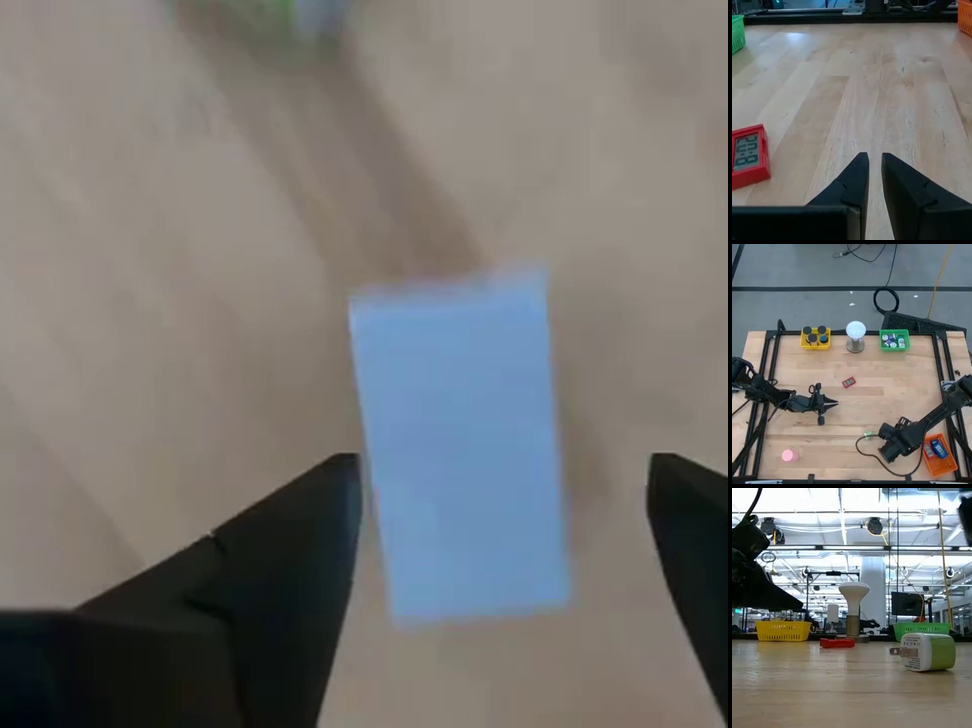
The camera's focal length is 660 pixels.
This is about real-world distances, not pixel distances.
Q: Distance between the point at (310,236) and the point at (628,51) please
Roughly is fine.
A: About 7 centimetres.
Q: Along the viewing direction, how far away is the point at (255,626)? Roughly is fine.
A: About 6 centimetres.
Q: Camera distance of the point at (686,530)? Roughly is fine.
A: About 9 centimetres.
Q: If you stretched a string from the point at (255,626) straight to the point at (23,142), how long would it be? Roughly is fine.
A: About 10 centimetres.
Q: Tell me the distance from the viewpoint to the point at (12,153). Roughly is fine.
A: About 13 centimetres.
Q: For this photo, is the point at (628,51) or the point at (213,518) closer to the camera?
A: The point at (628,51).
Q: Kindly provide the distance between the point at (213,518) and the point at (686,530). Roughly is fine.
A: About 9 centimetres.
